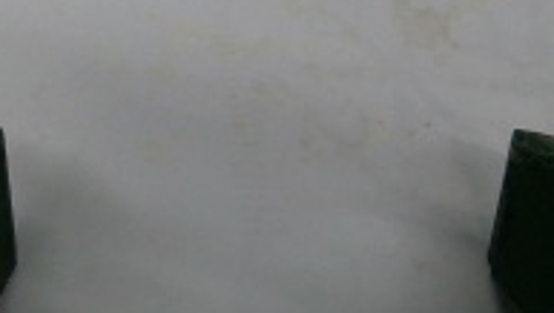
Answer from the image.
Is the camera more than 4 cm away from the surface at (182,271)? yes
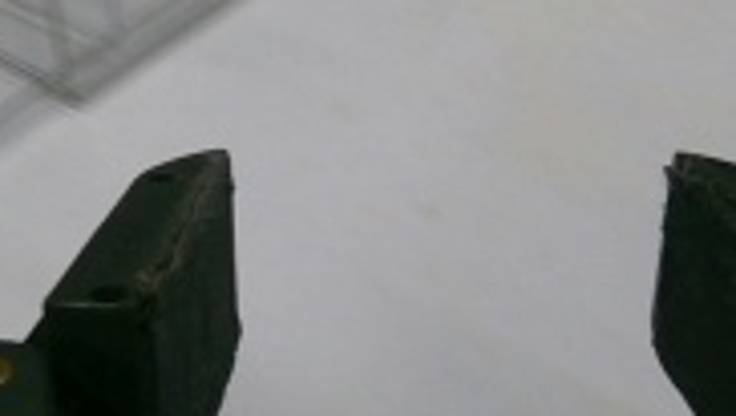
Is the camera more than 60 cm away from the surface at (689,82)? no
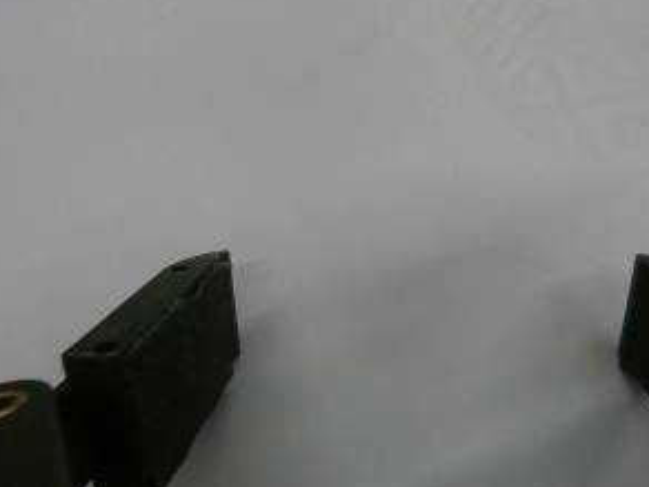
Is the camera more than 30 cm away from the surface at (221,94)? no
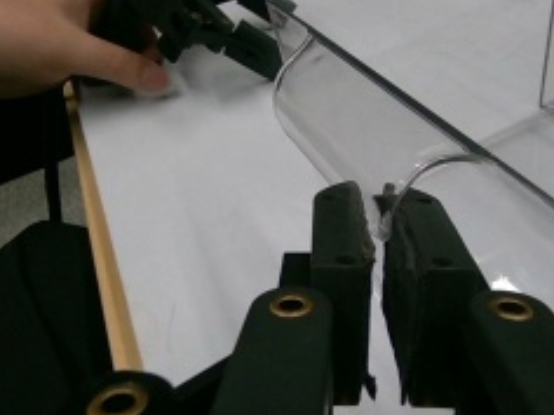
Is the camera more than 20 cm away from the surface at (235,78)? yes
